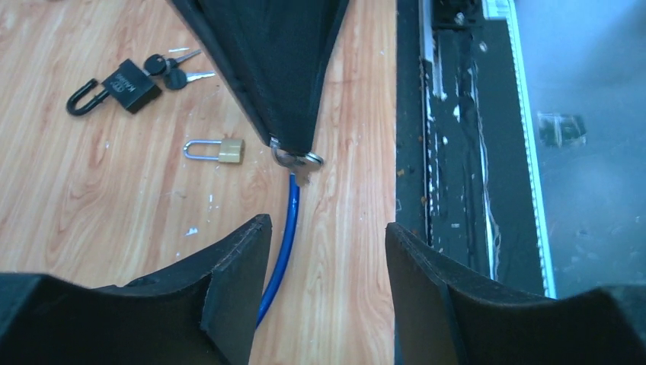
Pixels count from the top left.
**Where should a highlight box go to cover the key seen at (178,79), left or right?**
Left.

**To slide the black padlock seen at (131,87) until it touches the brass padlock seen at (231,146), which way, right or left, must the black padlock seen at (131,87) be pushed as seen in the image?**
Right.

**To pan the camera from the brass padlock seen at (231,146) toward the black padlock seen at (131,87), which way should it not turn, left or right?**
Right.

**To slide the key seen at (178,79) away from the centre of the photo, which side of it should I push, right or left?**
Right.

